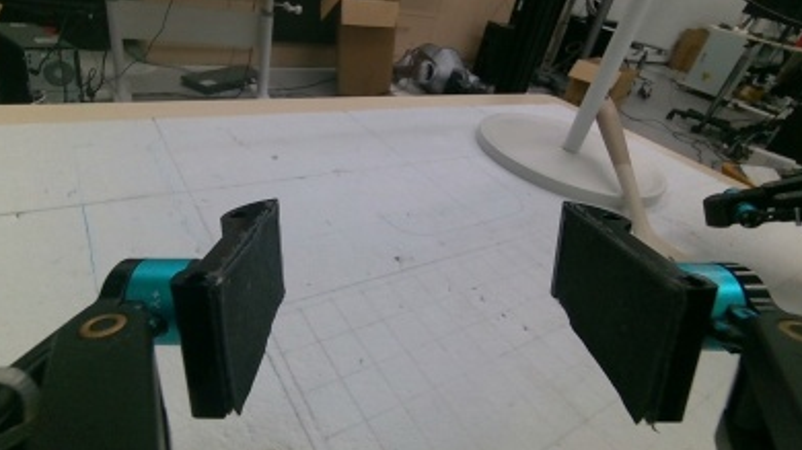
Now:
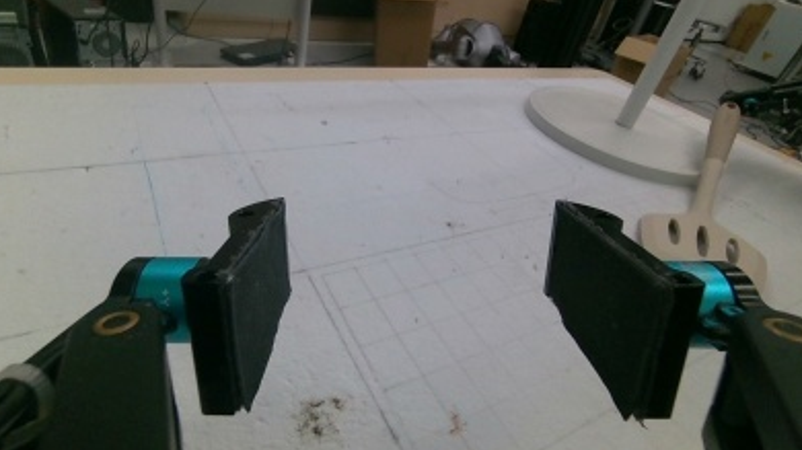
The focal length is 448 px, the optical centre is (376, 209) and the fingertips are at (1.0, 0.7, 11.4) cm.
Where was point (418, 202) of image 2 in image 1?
[367, 236]
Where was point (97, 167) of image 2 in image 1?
[29, 213]
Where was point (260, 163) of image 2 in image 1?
[206, 202]
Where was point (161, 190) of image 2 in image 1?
[98, 235]
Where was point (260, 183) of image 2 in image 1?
[204, 224]
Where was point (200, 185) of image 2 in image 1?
[141, 229]
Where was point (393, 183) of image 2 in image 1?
[343, 218]
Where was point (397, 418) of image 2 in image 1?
out of view
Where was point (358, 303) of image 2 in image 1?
[302, 346]
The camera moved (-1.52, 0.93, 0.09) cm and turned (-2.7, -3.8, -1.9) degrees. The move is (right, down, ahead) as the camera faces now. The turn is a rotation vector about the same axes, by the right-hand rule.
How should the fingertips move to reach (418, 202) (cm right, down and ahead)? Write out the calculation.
In image 1: (367, 236)
Lens distortion: small
Without the rotation = (367, 236) rotated by (2.7, 3.8, 1.9) degrees = (396, 215)
Shift in x = 396 - 418 = -22 px
Pixels from centre = 396 - 376 = 20 px
Depth = (focal length · move right - pixels from centre · move ahead) / shift = (448 · (-1.52) - 20 · 0.09) / (-22) = (-680.96 - 1.8) / (-22) = -682.76 / (-22) = 31.0 cm
Right of the camera = (x - centre x) · depth / focal length = (418 - 376) · 31.0 / 448 = 2.9 cm
Down from the camera = (y - centre y) · depth / focal length = (202 - 209) · 31.0 / 448 = -0.5 cm
Offset = (right, down, depth) - fingertips = (2.9, -0.5, 31.0) - (1.0, 0.7, 11.4) = (1.9, -1.2, 19.6) cm
If I closed now, would that point be between the fingertips? no
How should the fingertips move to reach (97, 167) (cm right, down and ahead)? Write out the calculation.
In image 1: (29, 213)
Lens distortion: small
Without the rotation = (29, 213) rotated by (2.7, 3.8, 1.9) degrees = (74, 182)
Shift in x = 74 - 97 = -23 px
Pixels from centre = 74 - 376 = -302 px
Depth = (focal length · move right - pixels from centre · move ahead) / shift = (448 · (-1.52) - (-302) · 0.09) / (-23) = (-680.96 - (-27.18)) / (-23) = -653.78 / (-23) = 28.4 cm
Right of the camera ≈ -17.9 cm
Down from the camera ≈ -2.7 cm
Offset = (right, down, depth) - fingertips = (-17.9, -2.7, 28.4) - (1.0, 0.7, 11.4) = (-18.9, -3.4, 17.0) cm
If I closed now, would that point be between the fingertips? no
